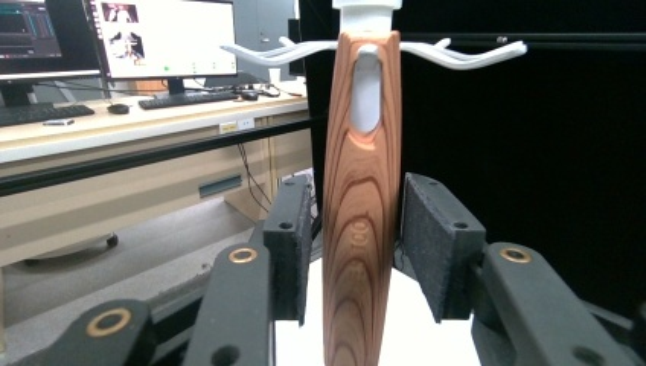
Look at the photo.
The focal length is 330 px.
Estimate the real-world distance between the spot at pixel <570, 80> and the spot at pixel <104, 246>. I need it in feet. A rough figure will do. 7 ft
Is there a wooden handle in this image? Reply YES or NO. YES
